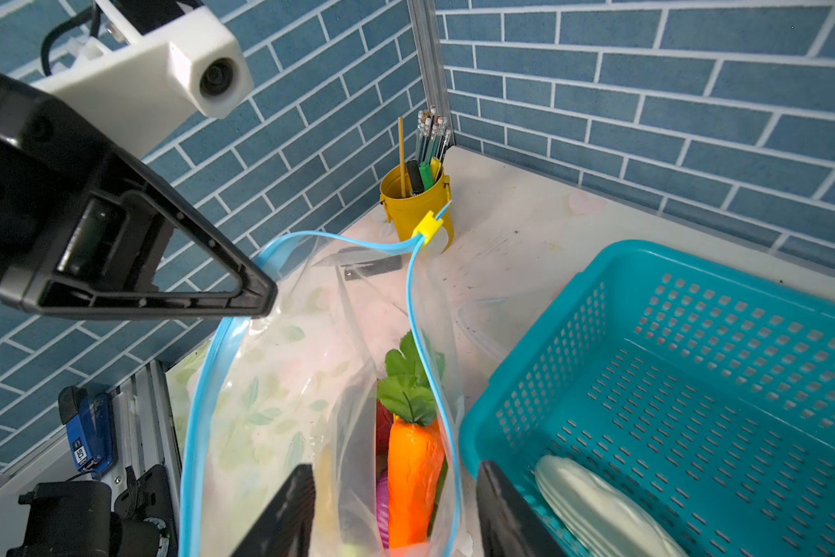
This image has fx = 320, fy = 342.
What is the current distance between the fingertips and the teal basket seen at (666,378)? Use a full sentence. From the fingertips, the distance to the teal basket comes to 37.2 centimetres.
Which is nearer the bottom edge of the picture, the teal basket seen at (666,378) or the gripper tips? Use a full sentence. The gripper tips are nearer the bottom of the picture than the teal basket seen at (666,378).
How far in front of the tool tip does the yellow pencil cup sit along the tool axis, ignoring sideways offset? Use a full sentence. The fingertips would come level with the yellow pencil cup after a forward move of 40.4 centimetres.
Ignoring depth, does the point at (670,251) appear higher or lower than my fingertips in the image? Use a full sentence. In the image, the point at (670,251) appears higher than the fingertips.
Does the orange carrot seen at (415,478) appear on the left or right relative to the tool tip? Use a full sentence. The orange carrot seen at (415,478) lies to the gripper's right.
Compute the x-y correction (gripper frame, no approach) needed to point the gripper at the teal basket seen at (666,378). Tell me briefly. Shift 28.9 centimetres to the right and 13.1 centimetres down.
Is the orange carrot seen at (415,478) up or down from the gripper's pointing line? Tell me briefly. Shift down.
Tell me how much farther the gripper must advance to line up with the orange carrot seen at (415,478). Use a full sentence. The forward distance from the fingertips along the approach axis to the orange carrot seen at (415,478) is 9.2 centimetres.
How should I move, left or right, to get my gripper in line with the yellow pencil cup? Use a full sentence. From the hand's current position, the yellow pencil cup is to the right.
